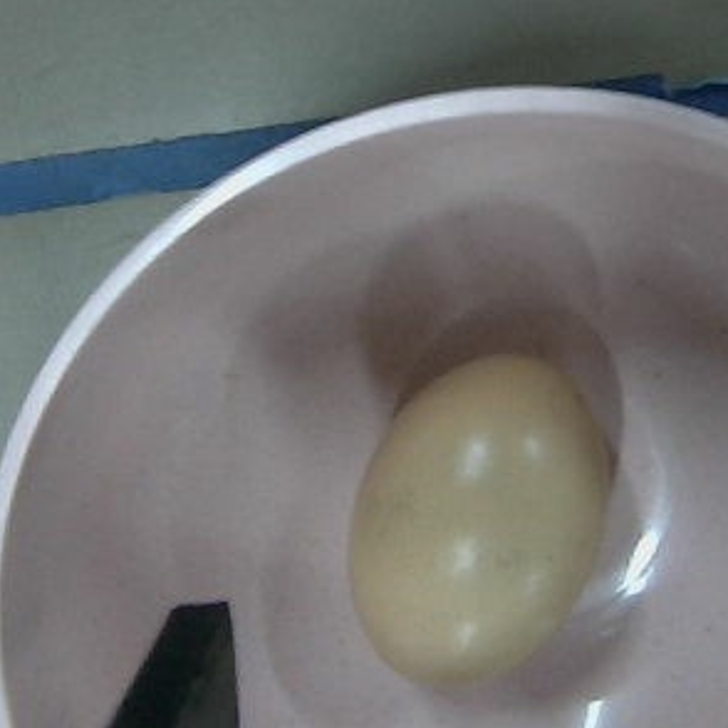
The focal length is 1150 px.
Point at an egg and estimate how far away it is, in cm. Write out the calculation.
Pixel: (486, 481)
Edges: (445, 684), (510, 356)
Size in pixels = √((510 − 445)² + (684 − 356)²) = 334 px
Physical size ≈ 5.6 cm
Depth = focal length × physical size / size in pixels = 1150 × 5.6 / 334 = 19.3 cm
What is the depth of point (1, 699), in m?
0.155
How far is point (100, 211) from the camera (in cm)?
21.8
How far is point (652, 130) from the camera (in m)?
0.150
